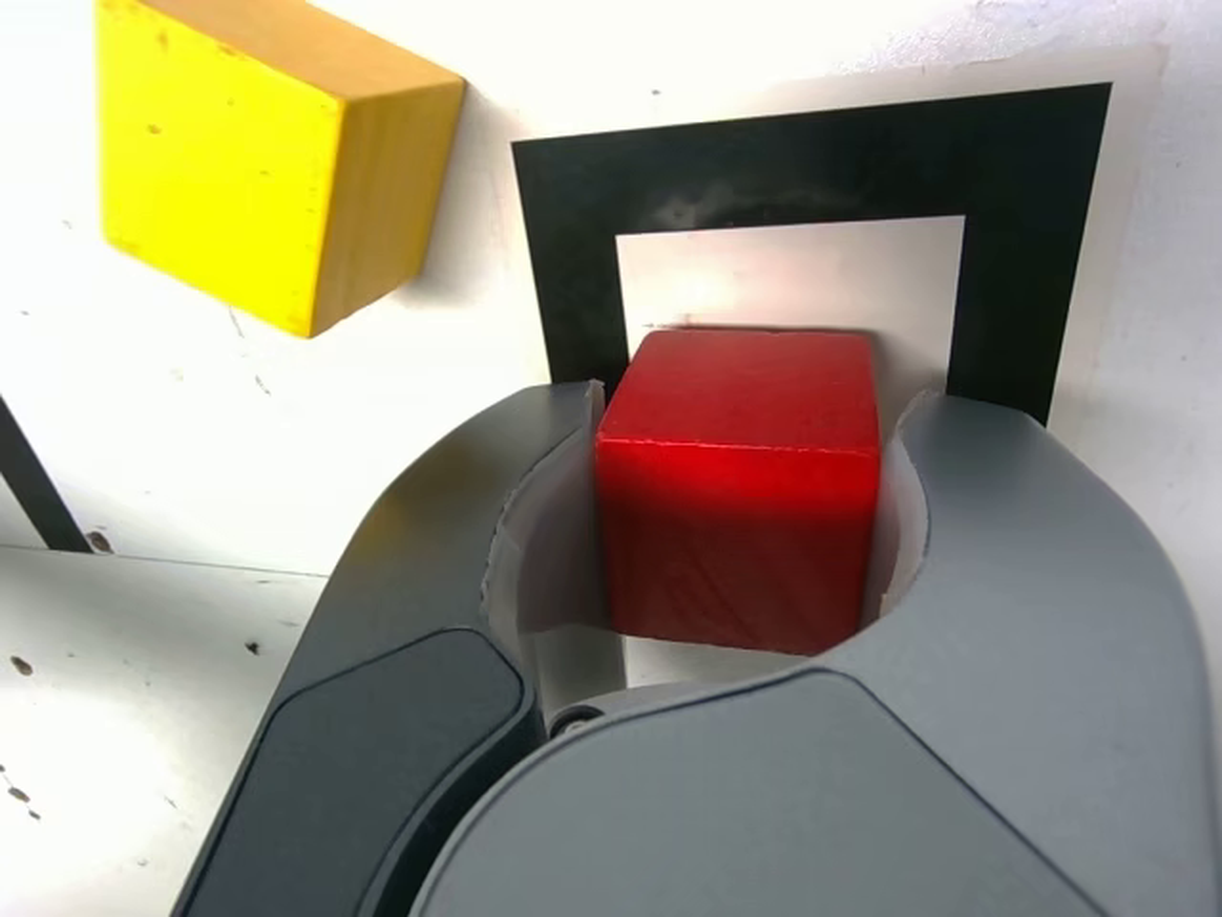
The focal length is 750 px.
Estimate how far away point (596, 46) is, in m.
0.127
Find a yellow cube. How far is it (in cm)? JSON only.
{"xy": [270, 155], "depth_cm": 10.9}
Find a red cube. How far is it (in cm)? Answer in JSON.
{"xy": [743, 480], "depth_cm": 10.4}
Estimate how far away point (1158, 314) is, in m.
0.125
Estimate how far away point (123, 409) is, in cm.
20.3
